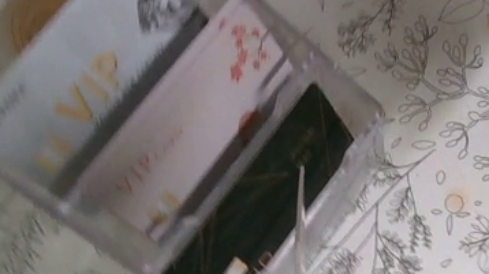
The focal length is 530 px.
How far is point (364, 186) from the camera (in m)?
0.24
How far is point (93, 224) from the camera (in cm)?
17.8
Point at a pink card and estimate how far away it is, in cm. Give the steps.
Position in the image: (179, 130)
Edges: (112, 211), (264, 29)
Size in pixels = √((264 − 112)² + (211 − 29)²) = 237 px
Real size ≈ 8.5 cm
Depth = focal length × real size ÷ size in pixels = 530 × 8.5 ÷ 237 = 19.0 cm
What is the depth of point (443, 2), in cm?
25.7
